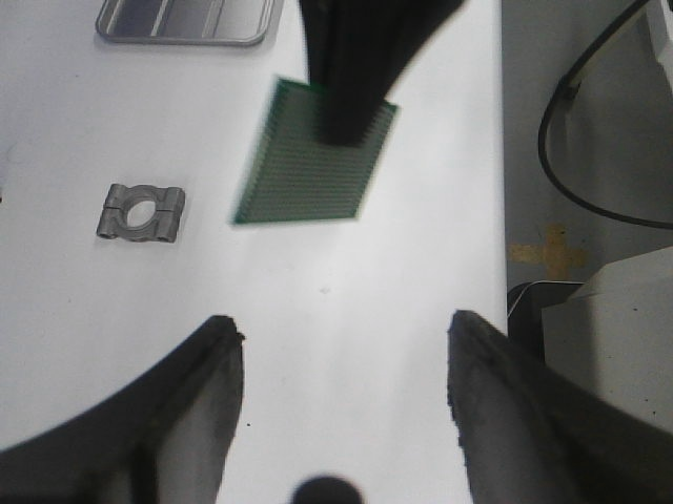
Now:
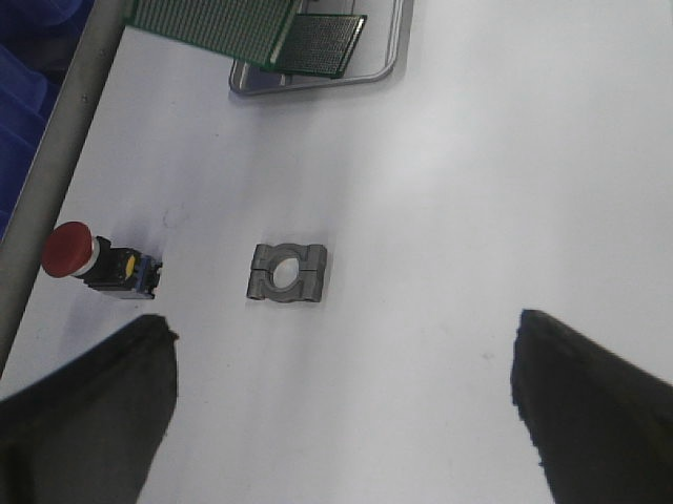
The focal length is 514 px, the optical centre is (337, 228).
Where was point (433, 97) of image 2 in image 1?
[298, 68]
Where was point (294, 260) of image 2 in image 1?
[151, 203]
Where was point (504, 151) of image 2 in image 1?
hidden
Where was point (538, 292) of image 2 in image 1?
[370, 239]
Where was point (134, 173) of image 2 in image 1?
out of view
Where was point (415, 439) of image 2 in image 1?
[254, 362]
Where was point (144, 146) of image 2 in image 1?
out of view
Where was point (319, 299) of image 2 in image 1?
[173, 239]
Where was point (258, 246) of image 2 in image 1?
[113, 185]
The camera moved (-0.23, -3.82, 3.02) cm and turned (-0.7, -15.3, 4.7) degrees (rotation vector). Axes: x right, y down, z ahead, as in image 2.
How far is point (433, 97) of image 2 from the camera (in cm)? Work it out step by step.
Match in image 1: (298, 68)
Lens distortion: small
With the camera's turn undone = (298, 68) rotated by (0.7, 15.3, -4.7) degrees = (423, 57)
Shift in y = 57 - 97 = -40 px
Pixels from centre = 57 - 228 = -171 px
Depth = (focal length * move down - pixels from centre * move ahead) / shift = (514 * (-3.82) - (-171) * 3.02) / (-40) = (-1963.48 - (-516.42)) / (-40) = -1447.06 / (-40) = 36.2 cm
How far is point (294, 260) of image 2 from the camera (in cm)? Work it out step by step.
Match in image 1: (151, 203)
Lens distortion: small
With the camera's turn undone = (151, 203) rotated by (0.7, 15.3, -4.7) degrees = (294, 207)
Shift in y = 207 - 260 = -53 px
Pixels from centre = 207 - 228 = -21 px
Depth = (focal length * move down - pixels from centre * move ahead) / shift = (514 * (-3.82) - (-21) * 3.02) / (-53) = (-1963.48 - (-63.42)) / (-53) = -1900.06 / (-53) = 35.9 cm
